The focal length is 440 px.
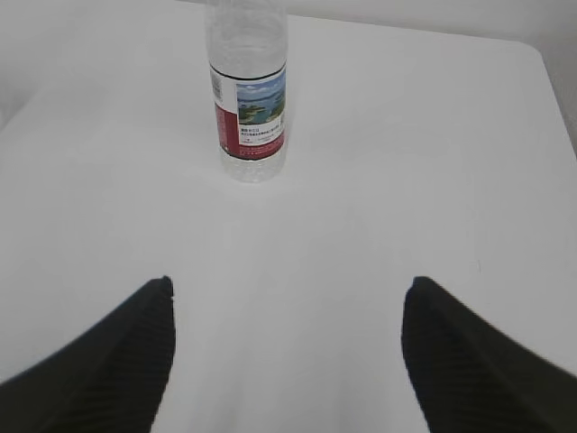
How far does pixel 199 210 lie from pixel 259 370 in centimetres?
15.7

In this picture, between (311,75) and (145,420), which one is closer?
(145,420)

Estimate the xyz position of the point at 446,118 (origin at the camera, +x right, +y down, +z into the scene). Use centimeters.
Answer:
(17.8, -9.3, 50.6)

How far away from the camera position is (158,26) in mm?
588

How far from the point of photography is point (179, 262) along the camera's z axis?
0.377 metres

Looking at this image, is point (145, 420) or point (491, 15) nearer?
point (145, 420)

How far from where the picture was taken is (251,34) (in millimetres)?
319

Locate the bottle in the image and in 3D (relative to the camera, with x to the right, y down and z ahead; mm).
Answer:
(250, 100), at (-32, -80, 354)

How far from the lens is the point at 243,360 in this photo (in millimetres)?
329

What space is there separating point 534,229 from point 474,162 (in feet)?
0.295

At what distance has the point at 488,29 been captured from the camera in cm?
62.2

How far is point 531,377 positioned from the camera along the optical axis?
0.238ft

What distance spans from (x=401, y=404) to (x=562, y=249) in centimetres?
21.4

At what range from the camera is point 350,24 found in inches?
24.16

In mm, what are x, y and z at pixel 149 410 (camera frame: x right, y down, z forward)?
(-30, 45, 95)

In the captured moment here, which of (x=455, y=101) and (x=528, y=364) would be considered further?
(x=455, y=101)

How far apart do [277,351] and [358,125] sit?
266 mm

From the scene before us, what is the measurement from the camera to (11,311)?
0.344 meters
